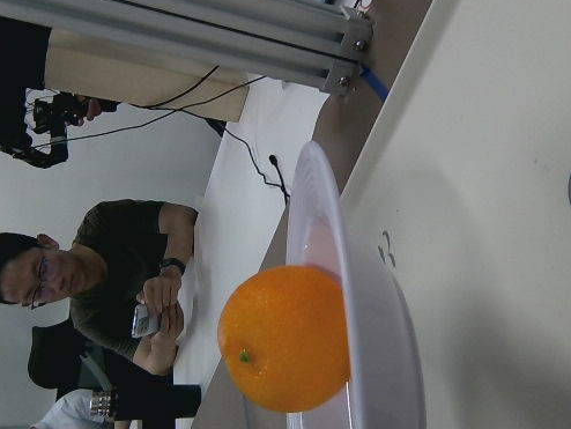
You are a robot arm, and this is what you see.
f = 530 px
> Compute the depth of the plate at x=349, y=303 in camera coordinates. Report lengths in centimeters.
15.6 cm
> Compute the depth of the spot at x=378, y=153 in camera coordinates. Report lengths in centimeters.
40.0 cm
> Compute the depth of the spot at x=138, y=278 in camera coordinates. Report lengths in centimeters.
159.5 cm
> Compute the depth of the spot at x=245, y=163 in camera coordinates. Report lengths in centimeters.
109.9 cm
